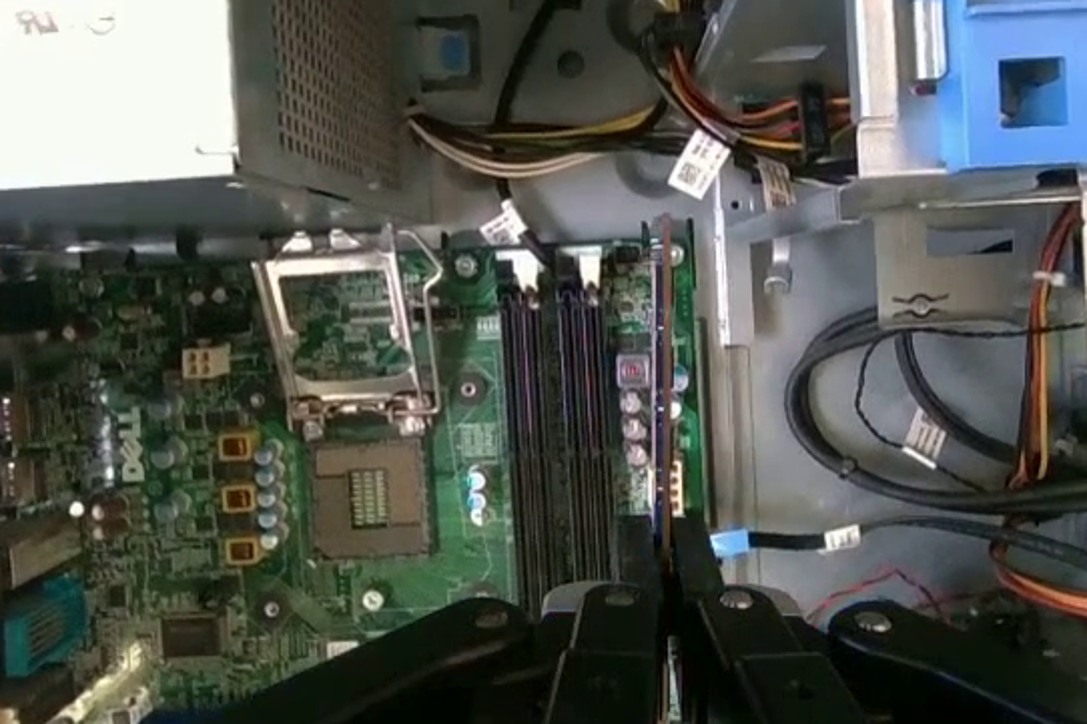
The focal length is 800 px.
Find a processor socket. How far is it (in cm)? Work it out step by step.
Location: (366, 498)
Edges: (366, 443), (373, 555)
Size in pixels = √((373 - 366)² + (555 - 443)²) = 112 px
True size ≈ 4.0 cm
Distance = focal length × true size / size in pixels = 800 × 4.0 / 112 = 28.6 cm
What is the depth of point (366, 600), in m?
0.280
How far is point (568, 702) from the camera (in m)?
0.084
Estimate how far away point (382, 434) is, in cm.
28.0
